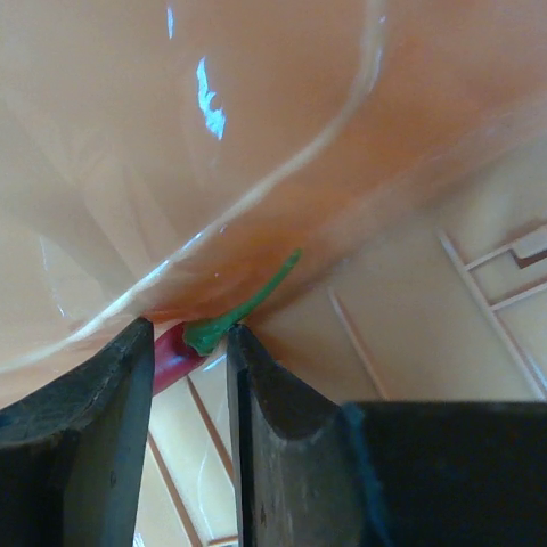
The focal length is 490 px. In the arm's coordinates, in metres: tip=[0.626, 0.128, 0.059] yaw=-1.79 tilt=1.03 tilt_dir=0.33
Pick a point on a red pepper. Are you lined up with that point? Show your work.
Red pepper: pixel (185, 344)
Spot straight below the gripper: (199, 327)
Offset right in the image ≈ -0.006 m
Offset up in the image ≈ -0.006 m
Image right, in the arm's axes = (cos(yaw), sin(yaw)) = (cos(-1.79), sin(-1.79)) = (-0.217, -0.976)
Image up, in the arm's axes = (-sin(yaw), cos(yaw)) = (0.976, -0.217)
Move = offset right × image right + offset up × image up = -0.006 × (-0.217, -0.976) + (-0.006) × (0.976, -0.217) = (-0.005, 0.007) m
New position = tip + move = (0.626, 0.128) + (-0.005, 0.007) = (0.621, 0.135) m
Distance to move = √((-0.005)² + 0.007²) = 0.009 m
Lined up (within 0.02 m)? 0.009 < 0.02, so yes
